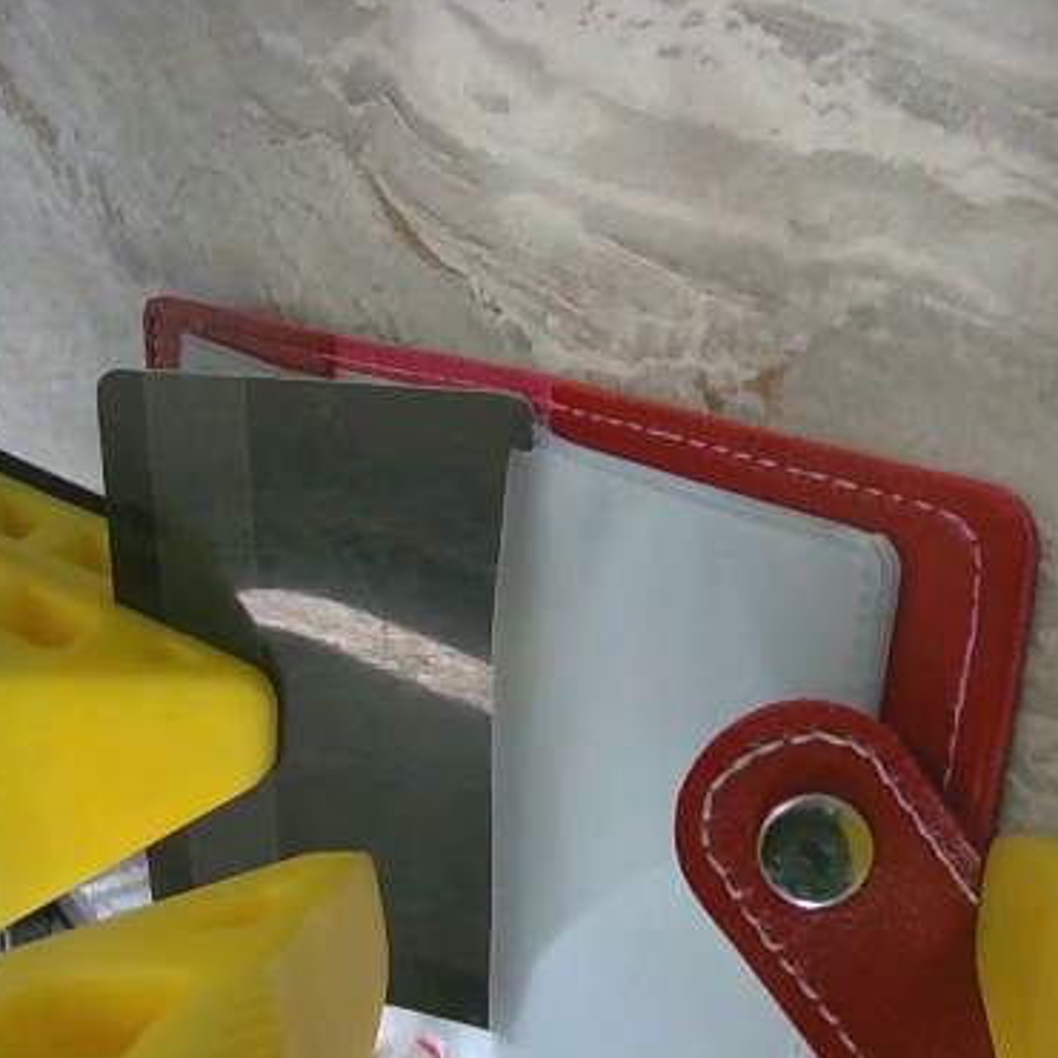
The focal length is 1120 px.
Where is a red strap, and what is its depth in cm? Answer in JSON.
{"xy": [870, 973], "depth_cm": 9.7}
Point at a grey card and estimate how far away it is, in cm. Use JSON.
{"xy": [310, 527], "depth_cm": 13.8}
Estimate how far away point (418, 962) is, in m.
0.15
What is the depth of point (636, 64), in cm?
11.5
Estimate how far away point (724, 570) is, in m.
0.11
